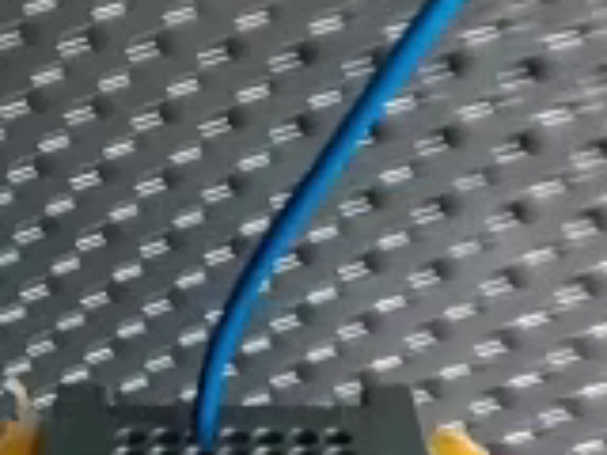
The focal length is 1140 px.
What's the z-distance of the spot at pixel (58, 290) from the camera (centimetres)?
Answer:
That's 35.5cm.
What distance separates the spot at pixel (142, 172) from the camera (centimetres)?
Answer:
Maybe 33.2cm.
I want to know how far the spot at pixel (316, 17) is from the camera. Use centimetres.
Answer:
About 30.7cm from the camera.
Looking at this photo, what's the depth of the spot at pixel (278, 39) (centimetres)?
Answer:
Close to 31.0cm.
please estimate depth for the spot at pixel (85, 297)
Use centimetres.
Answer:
The camera is 35.2cm from the spot at pixel (85, 297).
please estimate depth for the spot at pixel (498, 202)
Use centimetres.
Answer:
The spot at pixel (498, 202) sits about 31.9cm away.
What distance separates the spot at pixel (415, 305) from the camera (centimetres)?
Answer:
It's 33.5cm away.
